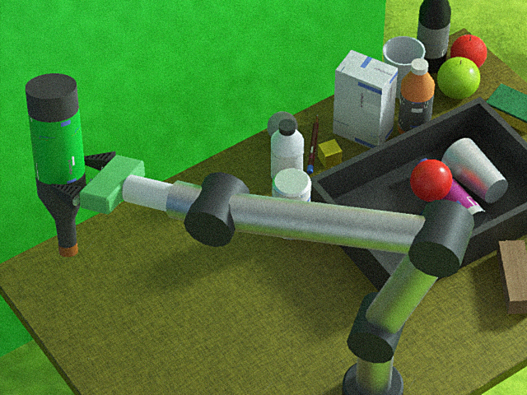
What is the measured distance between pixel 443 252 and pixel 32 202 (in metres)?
1.168

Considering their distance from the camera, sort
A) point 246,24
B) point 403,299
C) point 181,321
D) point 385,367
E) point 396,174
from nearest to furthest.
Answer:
point 403,299 < point 385,367 < point 181,321 < point 396,174 < point 246,24

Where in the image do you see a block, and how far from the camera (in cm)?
(513, 275), 272.9 cm

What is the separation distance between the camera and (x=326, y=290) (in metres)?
2.754

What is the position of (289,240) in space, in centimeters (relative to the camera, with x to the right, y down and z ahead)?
(4.6, 7.6, 282.8)

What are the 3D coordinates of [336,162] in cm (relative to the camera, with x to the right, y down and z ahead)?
(13.3, -6.4, 293.9)

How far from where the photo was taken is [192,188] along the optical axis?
2.358 m

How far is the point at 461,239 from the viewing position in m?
2.242

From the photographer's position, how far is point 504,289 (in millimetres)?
2740

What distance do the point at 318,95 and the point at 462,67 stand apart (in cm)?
55.1

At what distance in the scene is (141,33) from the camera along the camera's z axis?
3029mm

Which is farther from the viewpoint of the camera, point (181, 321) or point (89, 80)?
point (89, 80)

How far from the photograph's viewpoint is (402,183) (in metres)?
2.910

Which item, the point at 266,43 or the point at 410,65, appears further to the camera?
the point at 266,43

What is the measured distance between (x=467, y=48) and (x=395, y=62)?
0.455 ft

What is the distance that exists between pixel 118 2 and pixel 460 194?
2.343ft

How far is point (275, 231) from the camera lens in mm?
2317

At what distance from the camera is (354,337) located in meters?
2.444
